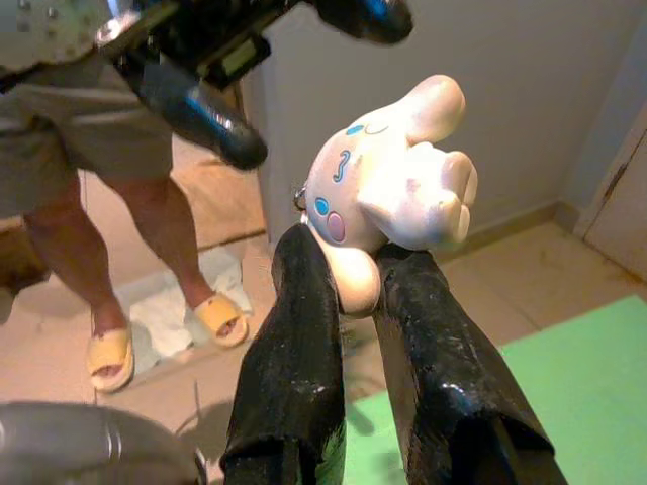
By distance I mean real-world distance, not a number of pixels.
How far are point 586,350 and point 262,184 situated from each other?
742 millimetres

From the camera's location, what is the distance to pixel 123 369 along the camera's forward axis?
3.295ft

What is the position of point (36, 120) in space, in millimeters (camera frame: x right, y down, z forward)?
(-459, -186, 665)

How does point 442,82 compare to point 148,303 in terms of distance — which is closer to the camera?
point 442,82

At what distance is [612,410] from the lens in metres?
0.421

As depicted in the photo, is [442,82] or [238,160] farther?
[238,160]

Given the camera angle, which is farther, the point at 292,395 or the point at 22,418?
the point at 22,418

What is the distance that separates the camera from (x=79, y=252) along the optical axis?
930 mm

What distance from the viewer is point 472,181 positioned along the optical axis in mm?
87

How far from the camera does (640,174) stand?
3.323ft

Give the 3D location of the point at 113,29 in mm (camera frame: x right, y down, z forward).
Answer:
(-75, -74, 148)

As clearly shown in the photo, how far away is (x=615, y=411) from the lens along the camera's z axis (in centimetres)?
42.0

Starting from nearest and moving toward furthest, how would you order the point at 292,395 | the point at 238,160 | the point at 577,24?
the point at 292,395, the point at 238,160, the point at 577,24

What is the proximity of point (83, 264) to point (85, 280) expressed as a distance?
0.052 m

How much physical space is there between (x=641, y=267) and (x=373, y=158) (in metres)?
1.298

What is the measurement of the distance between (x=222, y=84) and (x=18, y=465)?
343 millimetres

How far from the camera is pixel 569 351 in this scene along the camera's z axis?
1.558 ft

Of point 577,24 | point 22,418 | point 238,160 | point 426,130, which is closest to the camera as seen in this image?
point 426,130

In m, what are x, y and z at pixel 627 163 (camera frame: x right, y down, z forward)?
(0.779, -0.184, 1.036)

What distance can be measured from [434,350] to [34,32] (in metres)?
0.249

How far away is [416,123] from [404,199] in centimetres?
2.5

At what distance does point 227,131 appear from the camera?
127 mm

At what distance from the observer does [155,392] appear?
3.186 feet
